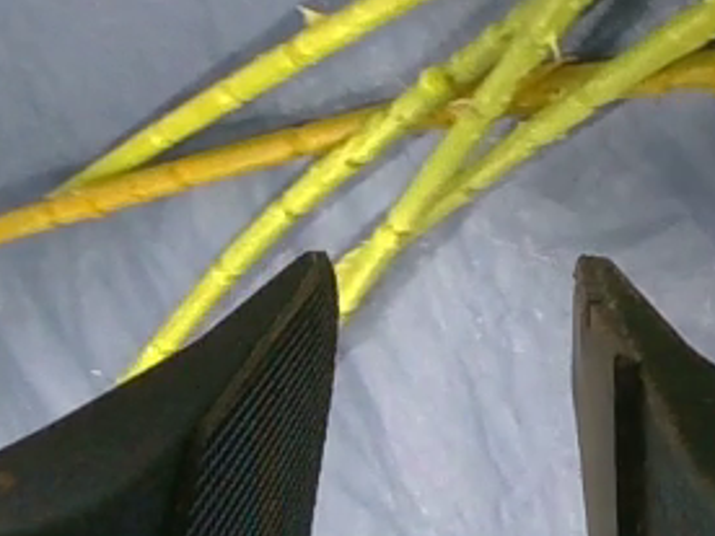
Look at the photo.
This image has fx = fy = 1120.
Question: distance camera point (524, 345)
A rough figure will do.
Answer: 183 millimetres

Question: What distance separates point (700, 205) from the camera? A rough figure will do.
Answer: 155 millimetres

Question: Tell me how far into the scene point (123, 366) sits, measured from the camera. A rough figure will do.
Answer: 243 millimetres

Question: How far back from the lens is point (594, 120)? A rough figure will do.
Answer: 159 millimetres

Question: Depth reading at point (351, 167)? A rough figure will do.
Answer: 182 millimetres

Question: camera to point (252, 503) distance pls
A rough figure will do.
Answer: 102 millimetres

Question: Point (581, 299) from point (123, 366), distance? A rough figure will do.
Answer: 136 millimetres

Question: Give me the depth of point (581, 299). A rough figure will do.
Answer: 130 millimetres

